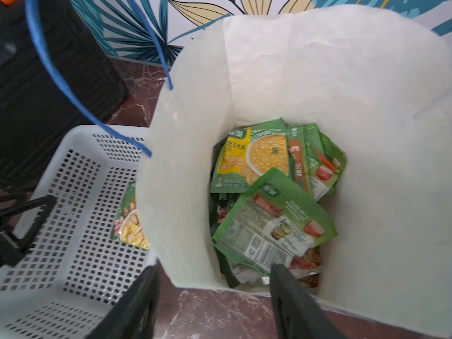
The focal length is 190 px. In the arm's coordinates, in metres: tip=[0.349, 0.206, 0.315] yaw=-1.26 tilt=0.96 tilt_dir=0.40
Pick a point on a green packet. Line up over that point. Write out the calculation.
Green packet: pixel (275, 223)
Where the gripper would land: (233, 274)
Gap right in the image ≈ 0.063 m
Gap up in the image ≈ 0.060 m
Image right, in the arm's axes = (cos(yaw), sin(yaw)) = (cos(-1.26), sin(-1.26)) = (0.306, -0.952)
Image up, in the arm's axes = (-sin(yaw), cos(yaw)) = (0.952, 0.306)
Move = gap right * image right + gap up * image up = 0.063 * (0.306, -0.952) + 0.060 * (0.952, 0.306) = (0.076, -0.042) m
Target = tip + move = (0.349, 0.206) + (0.076, -0.042) = (0.425, 0.164) m
Length of the move = sqrt(0.076^2 + (-0.042)^2) = 0.087 m
Lined up to begin with (within 0.02 m)? 0.087 >= 0.02, so no
